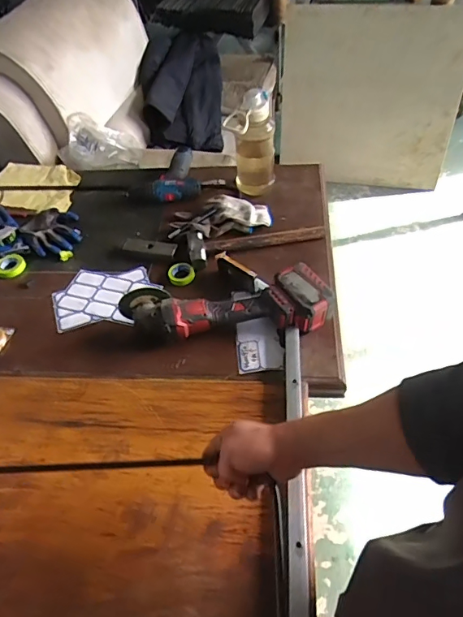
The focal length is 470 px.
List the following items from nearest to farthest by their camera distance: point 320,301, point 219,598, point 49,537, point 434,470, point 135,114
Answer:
point 434,470 → point 219,598 → point 49,537 → point 320,301 → point 135,114

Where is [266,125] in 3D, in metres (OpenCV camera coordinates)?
(0.079, -0.417, 1.068)

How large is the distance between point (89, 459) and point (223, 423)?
22.8 centimetres

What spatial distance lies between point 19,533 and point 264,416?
416 millimetres

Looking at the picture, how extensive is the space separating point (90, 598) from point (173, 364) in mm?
385

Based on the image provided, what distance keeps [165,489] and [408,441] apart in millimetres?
395

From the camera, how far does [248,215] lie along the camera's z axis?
3.574 ft

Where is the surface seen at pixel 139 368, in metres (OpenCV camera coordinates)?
(-0.173, 0.113, 0.878)

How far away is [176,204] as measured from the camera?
1.187 meters

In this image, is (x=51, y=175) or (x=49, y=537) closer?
(x=49, y=537)

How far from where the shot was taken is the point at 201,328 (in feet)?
2.891

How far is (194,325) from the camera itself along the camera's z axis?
2.863 feet

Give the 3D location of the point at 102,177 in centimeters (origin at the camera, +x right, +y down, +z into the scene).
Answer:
(-38.6, -39.3, 140.7)

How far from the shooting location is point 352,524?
134.2 centimetres

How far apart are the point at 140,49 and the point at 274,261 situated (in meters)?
1.823

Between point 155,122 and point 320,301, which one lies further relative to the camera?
point 155,122

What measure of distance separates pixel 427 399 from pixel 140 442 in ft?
1.558

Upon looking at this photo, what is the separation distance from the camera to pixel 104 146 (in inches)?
70.91

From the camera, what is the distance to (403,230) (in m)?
2.109

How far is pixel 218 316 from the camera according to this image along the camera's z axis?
87.7 cm

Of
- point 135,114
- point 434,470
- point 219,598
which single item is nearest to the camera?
point 434,470

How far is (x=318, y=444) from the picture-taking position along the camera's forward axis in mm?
545

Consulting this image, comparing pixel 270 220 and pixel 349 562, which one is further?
pixel 349 562
